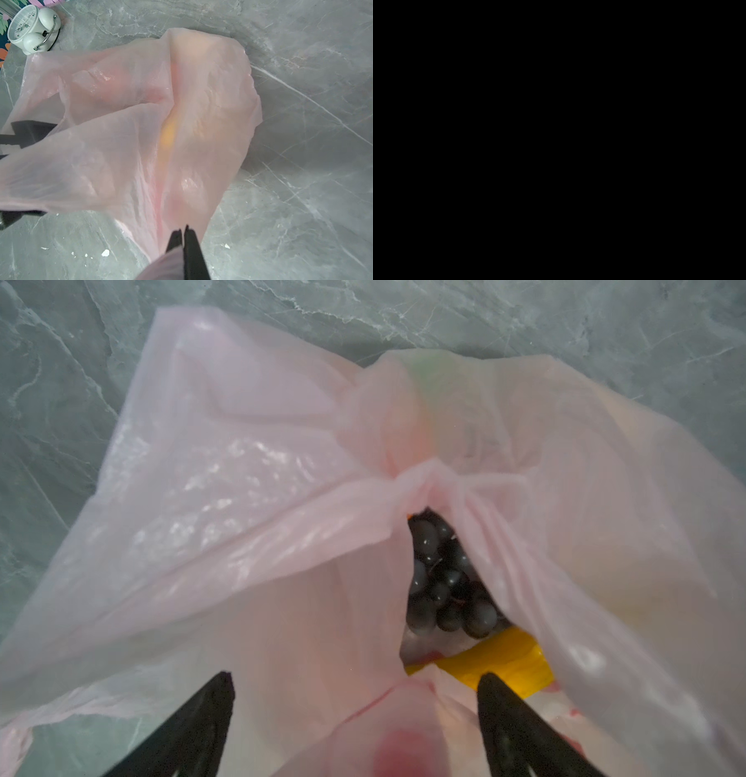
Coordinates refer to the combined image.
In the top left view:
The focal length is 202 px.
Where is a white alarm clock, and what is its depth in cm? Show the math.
Location: (34, 29)
Edges: (21, 48), (49, 8)
Apparent size = sqrt((49 - 21)^2 + (48 - 8)^2) = 49 px
Real size ≈ 11.1 cm
Distance from the camera = focal length * real size / apparent size = 202 * 11.1 / 49 = 45.8 cm
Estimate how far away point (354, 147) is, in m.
0.22
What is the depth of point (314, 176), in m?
0.23
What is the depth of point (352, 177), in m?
0.22
